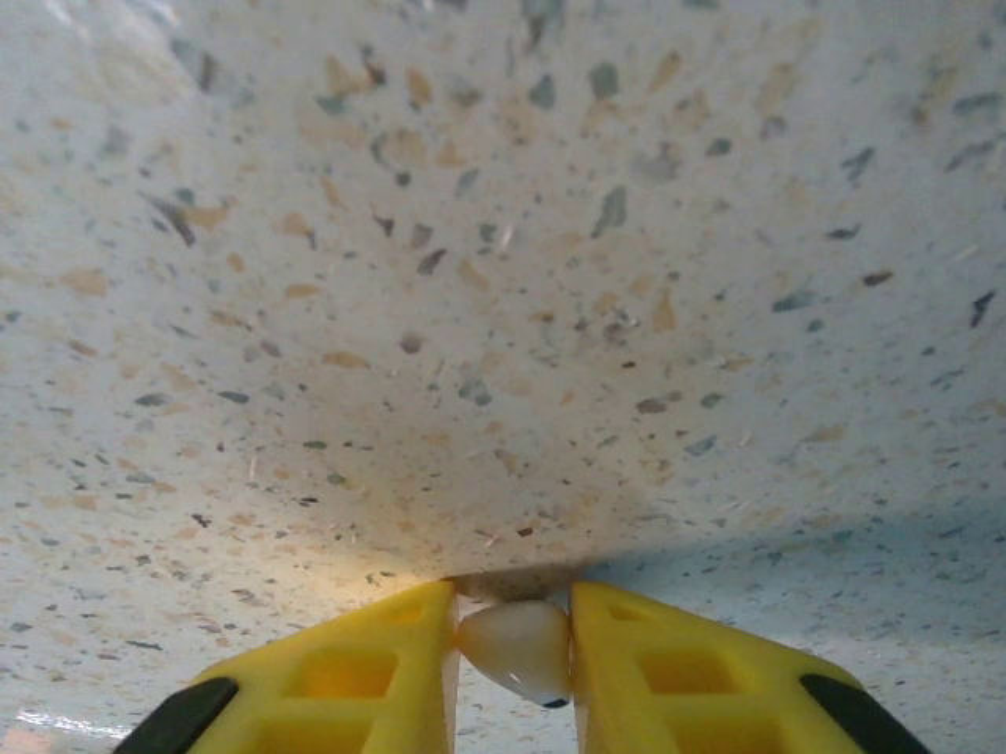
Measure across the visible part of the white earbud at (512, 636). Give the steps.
Real span: about 1.3 cm
Edges: (512, 602), (514, 693)
Apparent span = sqrt((514 - 512)^2 + (693 - 602)^2) = 91 px
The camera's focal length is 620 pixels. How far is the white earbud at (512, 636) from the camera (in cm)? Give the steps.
Depth = focal length * real span / apparent span = 620 * 1.3 / 91 = 8.9 cm
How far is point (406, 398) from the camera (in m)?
0.061
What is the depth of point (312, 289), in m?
0.051
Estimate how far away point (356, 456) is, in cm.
6.7
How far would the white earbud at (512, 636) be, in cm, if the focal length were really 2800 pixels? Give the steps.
Depth = focal length * real span / apparent span = 2800 * 1.3 / 91 = 40.0 cm
